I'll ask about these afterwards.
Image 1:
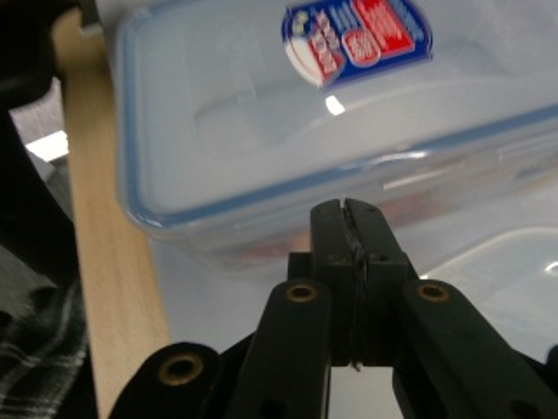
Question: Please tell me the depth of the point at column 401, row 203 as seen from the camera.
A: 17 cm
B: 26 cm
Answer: A

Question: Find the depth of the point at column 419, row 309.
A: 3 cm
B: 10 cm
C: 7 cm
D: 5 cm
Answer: C

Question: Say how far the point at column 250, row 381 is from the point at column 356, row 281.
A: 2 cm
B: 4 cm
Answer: B

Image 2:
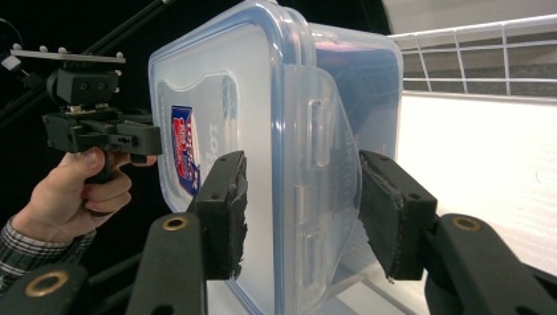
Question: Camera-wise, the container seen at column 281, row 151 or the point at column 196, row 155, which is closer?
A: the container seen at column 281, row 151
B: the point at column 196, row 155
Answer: A

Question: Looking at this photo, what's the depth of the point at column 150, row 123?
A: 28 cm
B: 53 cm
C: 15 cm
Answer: A

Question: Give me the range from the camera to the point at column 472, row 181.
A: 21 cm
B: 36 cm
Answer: B

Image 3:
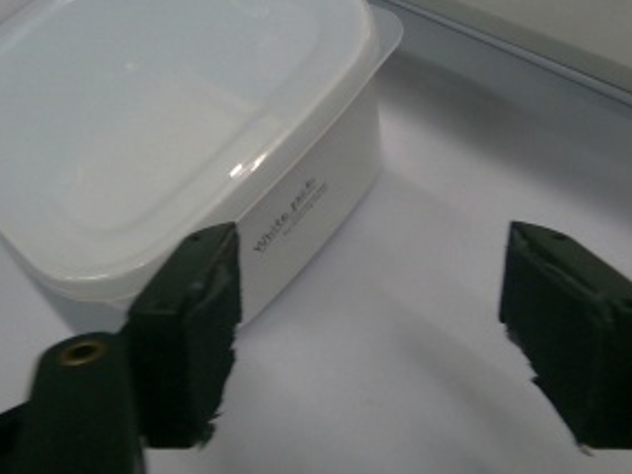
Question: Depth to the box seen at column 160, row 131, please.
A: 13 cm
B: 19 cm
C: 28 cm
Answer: A

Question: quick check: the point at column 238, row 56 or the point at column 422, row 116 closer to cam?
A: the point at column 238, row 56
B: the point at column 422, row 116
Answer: A

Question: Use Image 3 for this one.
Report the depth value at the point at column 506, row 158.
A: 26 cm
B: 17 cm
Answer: B

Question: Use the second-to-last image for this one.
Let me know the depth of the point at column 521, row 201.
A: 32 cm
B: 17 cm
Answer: A

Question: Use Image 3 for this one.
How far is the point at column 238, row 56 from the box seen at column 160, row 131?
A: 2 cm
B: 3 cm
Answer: B

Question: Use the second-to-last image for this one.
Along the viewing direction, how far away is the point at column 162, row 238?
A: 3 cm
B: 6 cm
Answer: B

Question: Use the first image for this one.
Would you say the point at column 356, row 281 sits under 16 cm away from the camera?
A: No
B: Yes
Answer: B

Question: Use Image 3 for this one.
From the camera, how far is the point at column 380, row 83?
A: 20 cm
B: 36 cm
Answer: A

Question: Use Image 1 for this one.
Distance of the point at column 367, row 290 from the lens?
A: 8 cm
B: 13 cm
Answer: A

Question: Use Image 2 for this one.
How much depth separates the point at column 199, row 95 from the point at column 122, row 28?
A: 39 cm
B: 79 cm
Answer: B

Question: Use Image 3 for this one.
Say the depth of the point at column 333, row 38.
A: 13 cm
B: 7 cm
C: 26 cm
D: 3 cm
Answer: A

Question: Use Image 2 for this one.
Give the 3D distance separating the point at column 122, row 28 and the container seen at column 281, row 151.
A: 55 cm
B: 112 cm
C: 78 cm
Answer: B

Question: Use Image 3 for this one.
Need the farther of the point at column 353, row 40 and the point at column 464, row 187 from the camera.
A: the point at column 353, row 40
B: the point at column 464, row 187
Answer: B

